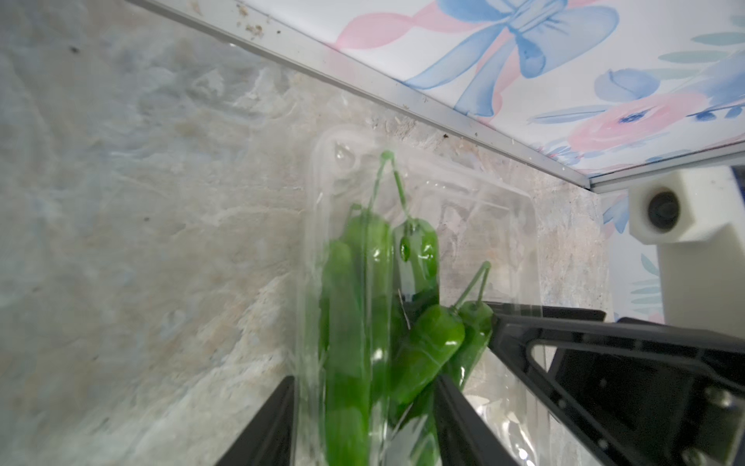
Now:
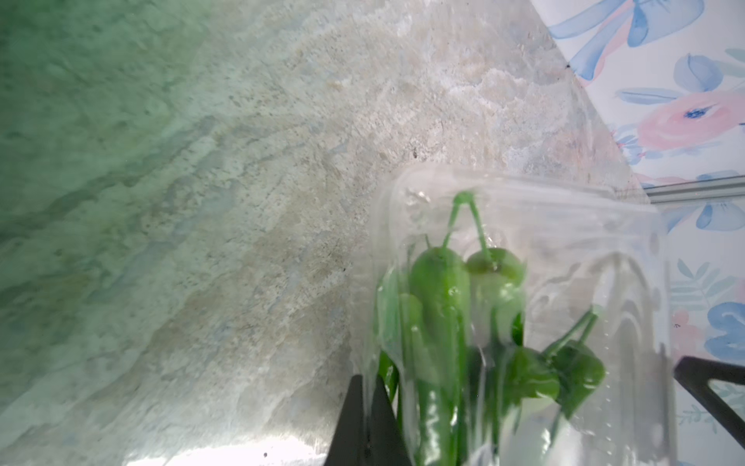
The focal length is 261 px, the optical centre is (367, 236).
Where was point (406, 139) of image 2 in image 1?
out of view
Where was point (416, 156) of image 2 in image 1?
out of view
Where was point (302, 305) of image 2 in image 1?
out of view
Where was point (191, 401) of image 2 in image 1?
out of view
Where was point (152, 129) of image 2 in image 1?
out of view
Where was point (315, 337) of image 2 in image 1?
out of view
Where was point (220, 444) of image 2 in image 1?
out of view
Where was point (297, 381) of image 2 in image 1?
out of view
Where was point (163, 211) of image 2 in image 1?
out of view
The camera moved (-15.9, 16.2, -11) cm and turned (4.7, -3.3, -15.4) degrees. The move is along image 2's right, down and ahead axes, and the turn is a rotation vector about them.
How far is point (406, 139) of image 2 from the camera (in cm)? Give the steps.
Same point in image 1: out of view, so can't triangulate
Estimated depth ≈ 17.8 cm
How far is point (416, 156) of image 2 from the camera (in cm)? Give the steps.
Same point in image 1: out of view, so can't triangulate
Estimated depth ≈ 18.3 cm
